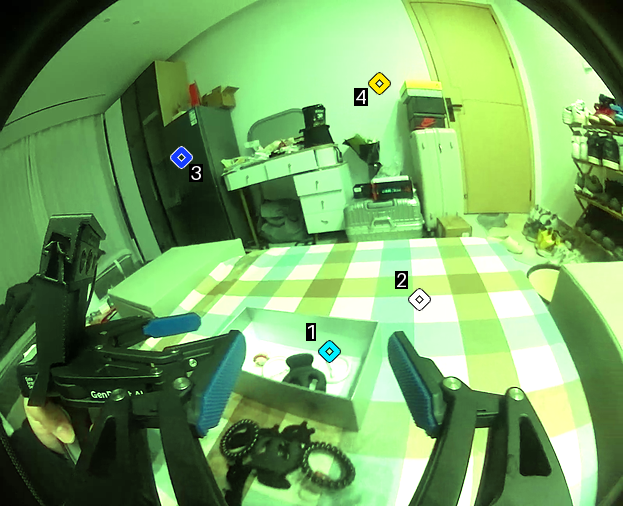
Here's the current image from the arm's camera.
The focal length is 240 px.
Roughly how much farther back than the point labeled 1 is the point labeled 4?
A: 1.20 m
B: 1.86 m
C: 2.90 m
A
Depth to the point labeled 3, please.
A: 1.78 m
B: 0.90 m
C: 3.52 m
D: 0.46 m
A
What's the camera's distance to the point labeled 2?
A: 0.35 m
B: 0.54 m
A
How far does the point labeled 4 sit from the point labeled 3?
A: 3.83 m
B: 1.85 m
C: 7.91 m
B
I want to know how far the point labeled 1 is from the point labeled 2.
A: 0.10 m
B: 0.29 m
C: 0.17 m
C
